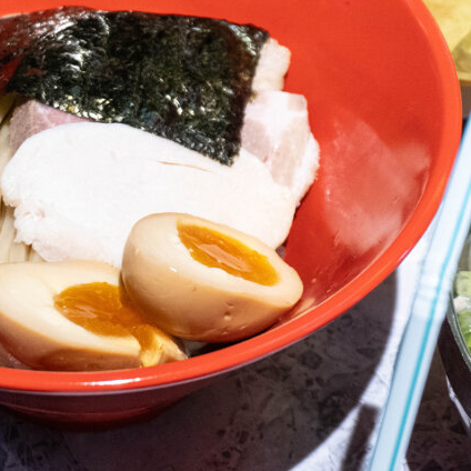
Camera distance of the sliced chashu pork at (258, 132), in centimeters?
Approximately 40.7 centimeters.

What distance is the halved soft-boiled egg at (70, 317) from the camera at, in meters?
0.348 meters, roughly.

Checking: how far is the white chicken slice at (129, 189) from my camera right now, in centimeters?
Roughly 39.0 centimeters.

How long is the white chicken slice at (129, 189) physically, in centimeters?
It measures roughly 7.7 centimeters.

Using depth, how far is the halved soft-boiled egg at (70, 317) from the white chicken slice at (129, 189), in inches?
Straight line: 2.1 inches.

